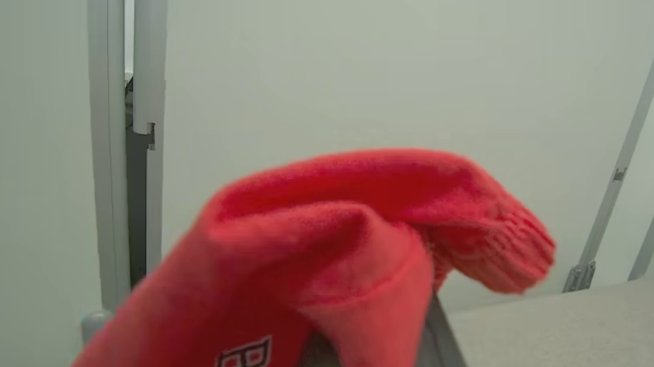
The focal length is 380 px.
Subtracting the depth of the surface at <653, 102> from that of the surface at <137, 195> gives -33.2 cm.
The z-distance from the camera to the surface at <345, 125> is 58.7 cm.
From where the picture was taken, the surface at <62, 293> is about 51.9 cm away.
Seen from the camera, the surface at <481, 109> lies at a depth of 67.2 cm.
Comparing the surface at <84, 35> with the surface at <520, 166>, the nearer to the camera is the surface at <84, 35>.
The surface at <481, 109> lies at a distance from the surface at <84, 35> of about 58.2 cm.
